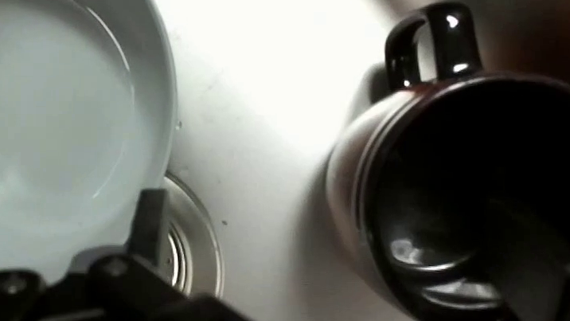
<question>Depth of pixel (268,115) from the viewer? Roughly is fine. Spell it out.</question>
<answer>Thirty centimetres</answer>
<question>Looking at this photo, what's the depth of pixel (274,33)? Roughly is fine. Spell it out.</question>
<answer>Thirty centimetres</answer>
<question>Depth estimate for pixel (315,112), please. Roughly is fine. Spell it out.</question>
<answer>Thirty centimetres</answer>
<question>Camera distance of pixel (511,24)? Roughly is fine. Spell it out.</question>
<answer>Thirty-one centimetres</answer>
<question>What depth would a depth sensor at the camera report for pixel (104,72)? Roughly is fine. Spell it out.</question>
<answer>Twenty-eight centimetres</answer>
